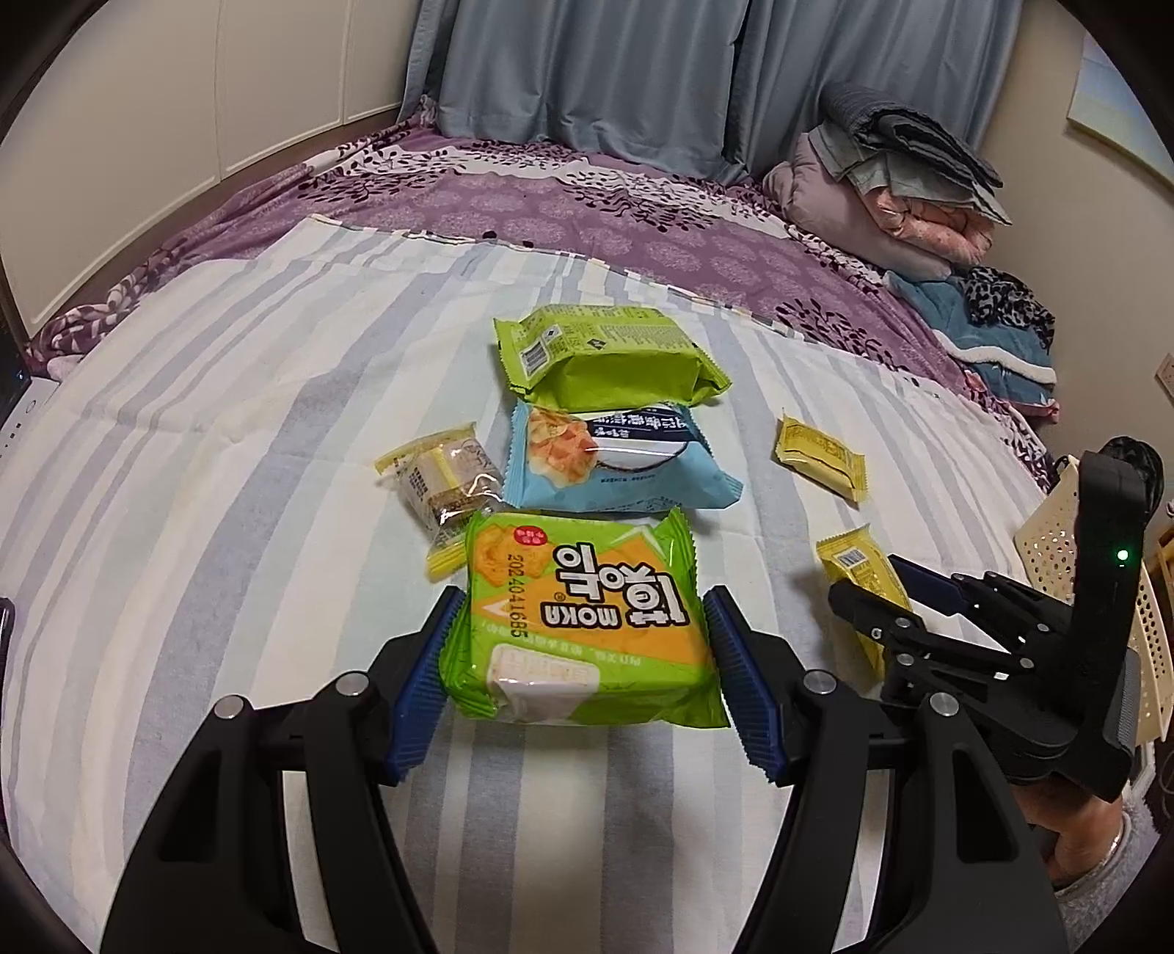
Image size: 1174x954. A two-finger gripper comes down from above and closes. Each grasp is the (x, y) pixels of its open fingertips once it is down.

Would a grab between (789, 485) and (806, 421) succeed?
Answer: Yes

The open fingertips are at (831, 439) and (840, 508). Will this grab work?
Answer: Yes

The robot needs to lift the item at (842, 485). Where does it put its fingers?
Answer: [[767, 432], [868, 487]]

